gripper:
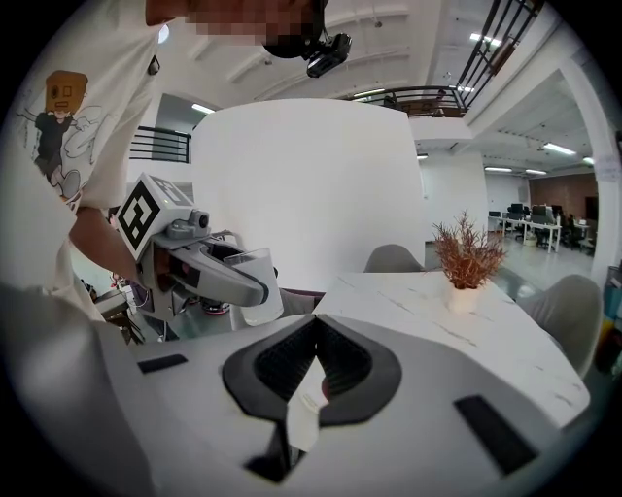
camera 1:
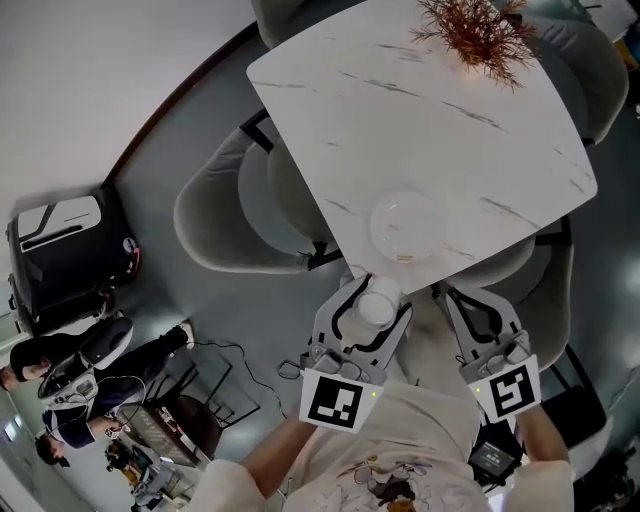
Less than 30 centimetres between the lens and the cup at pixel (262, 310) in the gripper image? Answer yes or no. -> Yes
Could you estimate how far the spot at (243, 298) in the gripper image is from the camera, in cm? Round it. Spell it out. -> Twelve centimetres
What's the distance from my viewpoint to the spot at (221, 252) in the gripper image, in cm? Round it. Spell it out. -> Nineteen centimetres
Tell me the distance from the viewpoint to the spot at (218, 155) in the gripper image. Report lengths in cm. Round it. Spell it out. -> Two hundred seventeen centimetres
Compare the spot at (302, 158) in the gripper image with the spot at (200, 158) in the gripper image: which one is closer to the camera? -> The spot at (302, 158) in the gripper image
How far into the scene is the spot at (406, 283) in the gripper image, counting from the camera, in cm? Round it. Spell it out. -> Fifty-four centimetres
